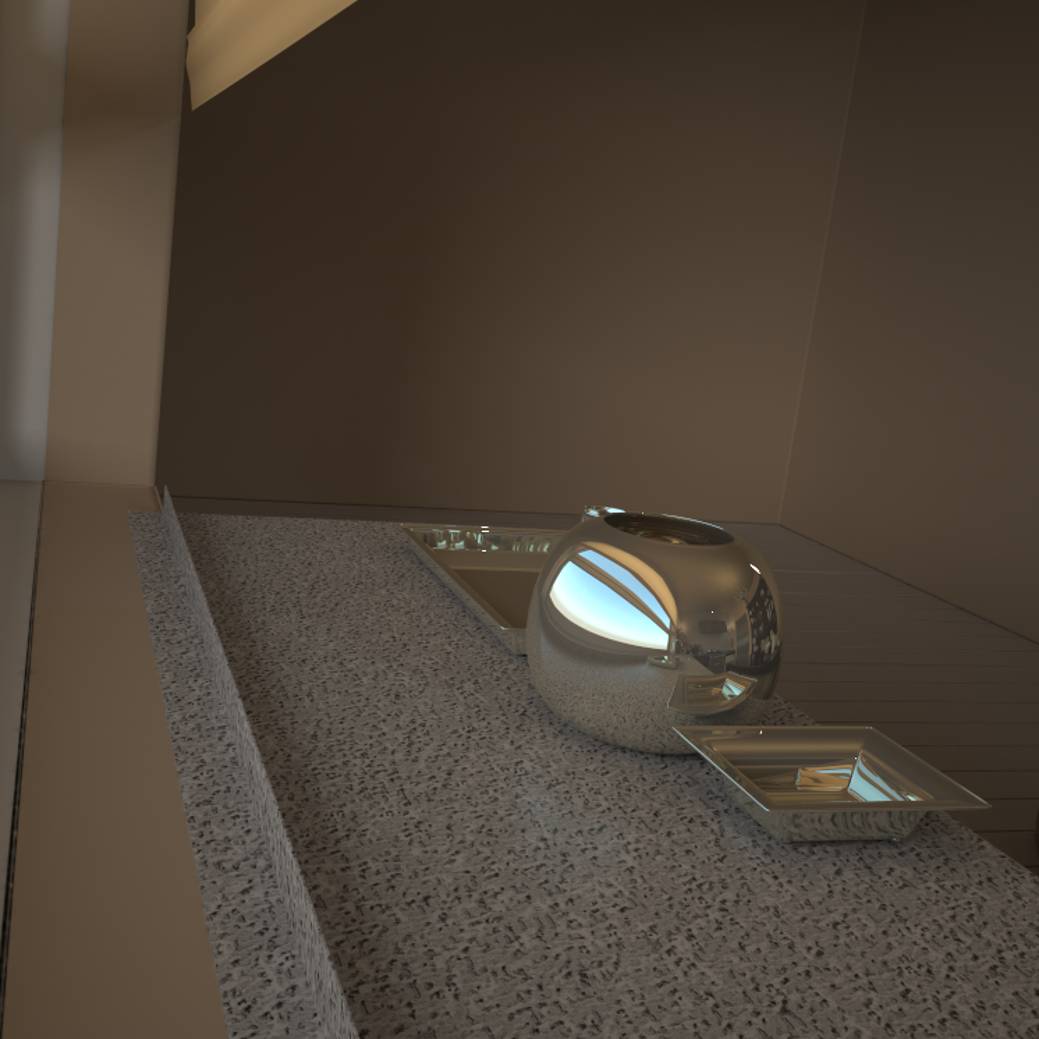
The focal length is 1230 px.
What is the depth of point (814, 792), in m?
0.981
